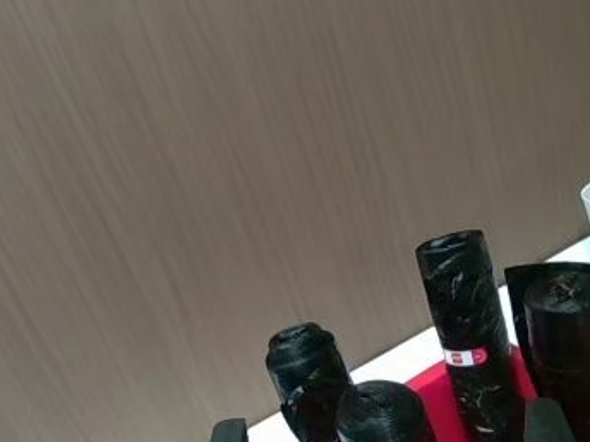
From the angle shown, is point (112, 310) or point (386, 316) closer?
point (112, 310)

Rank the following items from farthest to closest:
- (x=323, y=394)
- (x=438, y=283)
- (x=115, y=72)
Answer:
(x=115, y=72), (x=438, y=283), (x=323, y=394)

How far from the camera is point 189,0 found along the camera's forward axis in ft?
1.713

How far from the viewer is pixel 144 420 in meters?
0.577

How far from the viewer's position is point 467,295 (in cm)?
41.7

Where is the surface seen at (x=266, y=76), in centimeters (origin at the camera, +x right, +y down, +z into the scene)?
(-2.2, -11.9, 55.6)

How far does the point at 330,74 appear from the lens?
575mm

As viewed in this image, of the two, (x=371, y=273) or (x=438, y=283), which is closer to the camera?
(x=438, y=283)

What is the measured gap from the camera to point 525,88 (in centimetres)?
65.1

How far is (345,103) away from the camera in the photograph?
586 mm

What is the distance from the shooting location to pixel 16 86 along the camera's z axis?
0.493 metres

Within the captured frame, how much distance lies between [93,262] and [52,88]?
0.440ft

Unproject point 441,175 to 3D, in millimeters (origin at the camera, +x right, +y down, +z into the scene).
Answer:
(141, -43, 637)

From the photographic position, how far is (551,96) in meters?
0.665

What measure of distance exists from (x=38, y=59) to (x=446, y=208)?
37.5 cm

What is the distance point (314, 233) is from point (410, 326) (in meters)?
0.145

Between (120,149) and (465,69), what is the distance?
319mm

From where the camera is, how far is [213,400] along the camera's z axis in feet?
1.958

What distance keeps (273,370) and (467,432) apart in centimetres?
15.7

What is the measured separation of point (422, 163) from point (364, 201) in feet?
0.225

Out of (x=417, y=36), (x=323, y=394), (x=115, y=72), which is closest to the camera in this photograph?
(x=323, y=394)

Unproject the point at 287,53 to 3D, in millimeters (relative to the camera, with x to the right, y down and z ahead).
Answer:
(-6, -138, 558)

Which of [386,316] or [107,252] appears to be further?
[386,316]
